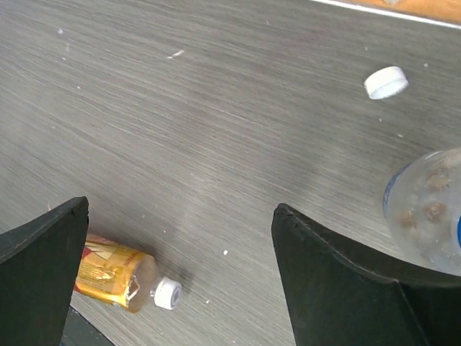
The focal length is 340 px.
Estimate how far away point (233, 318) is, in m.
0.37
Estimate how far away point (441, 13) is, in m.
0.28
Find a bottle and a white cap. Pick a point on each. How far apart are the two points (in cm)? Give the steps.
Bottle: pixel (118, 274), depth ≈ 37.1 cm
White cap: pixel (389, 81), depth ≈ 28.4 cm
Difference in the image plane ≈ 30.9 cm
Depth difference = 37.1 - 28.4 = 8.7 cm
Straight-line distance = √(difference in the image plane² + depth difference²) = √(30.9² + 8.7²) = 32.1 cm
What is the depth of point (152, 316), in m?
0.42
